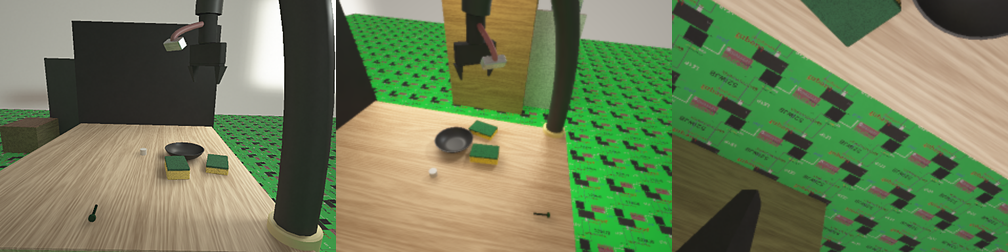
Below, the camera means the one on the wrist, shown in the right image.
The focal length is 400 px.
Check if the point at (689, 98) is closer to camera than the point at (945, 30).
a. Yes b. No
b

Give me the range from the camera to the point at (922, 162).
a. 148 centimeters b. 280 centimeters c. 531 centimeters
a

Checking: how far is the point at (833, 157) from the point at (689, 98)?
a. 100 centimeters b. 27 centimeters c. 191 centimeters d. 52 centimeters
d

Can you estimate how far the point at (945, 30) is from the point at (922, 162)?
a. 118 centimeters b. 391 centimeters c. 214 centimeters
a

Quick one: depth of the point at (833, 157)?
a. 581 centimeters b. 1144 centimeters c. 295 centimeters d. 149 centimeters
d

